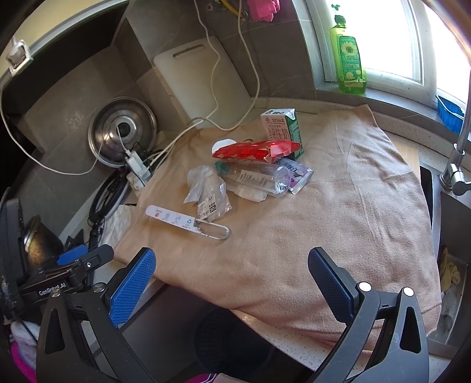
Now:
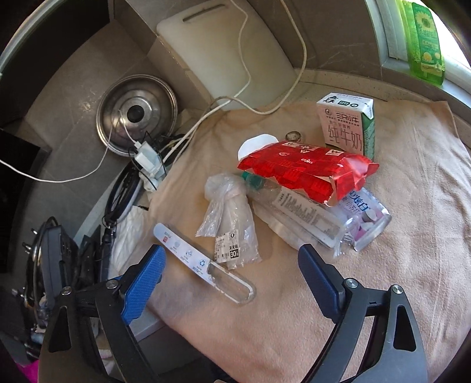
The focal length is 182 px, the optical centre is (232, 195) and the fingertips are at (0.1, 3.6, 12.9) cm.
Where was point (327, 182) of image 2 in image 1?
[265, 150]
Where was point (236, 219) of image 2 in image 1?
[212, 189]
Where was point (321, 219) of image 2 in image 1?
[268, 181]
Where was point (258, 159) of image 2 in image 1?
[225, 149]
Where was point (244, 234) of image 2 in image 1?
[219, 194]
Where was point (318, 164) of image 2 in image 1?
[261, 145]
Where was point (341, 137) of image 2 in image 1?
[276, 134]
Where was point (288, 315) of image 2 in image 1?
[255, 237]
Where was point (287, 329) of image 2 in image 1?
[257, 245]
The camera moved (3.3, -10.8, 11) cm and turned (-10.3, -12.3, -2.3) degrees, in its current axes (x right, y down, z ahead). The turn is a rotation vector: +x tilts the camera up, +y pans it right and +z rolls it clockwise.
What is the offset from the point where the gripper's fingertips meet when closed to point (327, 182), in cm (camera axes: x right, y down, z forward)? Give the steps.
In image 1: (265, 150)
Lens distortion: large, but it mostly cancels out here
Corrected for the turn = (265, 150) rotated by (10.3, 12.3, 2.3) degrees = (314, 111)
Disparity in y = 111 - 182 = -71 px
Pixels from centre = 111 - 195 = -84 px
Depth = (focal length * move down - pixels from centre * move ahead) / disparity = (182 * (-10.8) - (-84) * 11) / (-71) = (-1965.6 - (-924)) / (-71) = -1041.6 / (-71) = 14.7 cm
Right of the camera ≈ 8.5 cm
Down from the camera ≈ -1.2 cm
Offset = (right, down, depth) - fingertips = (8.5, -1.2, 14.7) - (0.1, 3.6, 12.9) = (8.4, -4.8, 1.8) cm
Would the fingertips close on that exact spot? no
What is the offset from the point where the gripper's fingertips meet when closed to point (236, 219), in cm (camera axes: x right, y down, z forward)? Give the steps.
In image 1: (212, 189)
Lens distortion: small
Corrected for the turn = (212, 189) rotated by (10.3, 12.3, 2.3) degrees = (252, 156)
Disparity in y = 156 - 219 = -63 px
Pixels from centre = 156 - 195 = -39 px
Depth = (focal length * move down - pixels from centre * move ahead) / disparity = (182 * (-10.8) - (-39) * 11) / (-63) = (-1965.6 - (-429)) / (-63) = -1536.6 / (-63) = 24.4 cm
Right of the camera = (x - centre x) * depth / focal length = (236 - 232) * 24.4 / 182 = 0.5 cm
Down from the camera = (y - centre y) * depth / focal length = (219 - 195) * 24.4 / 182 = 3.2 cm
Offset = (right, down, depth) - fingertips = (0.5, 3.2, 24.4) - (0.1, 3.6, 12.9) = (0.4, -0.4, 11.5) cm
Would the fingertips close on that exact spot? no
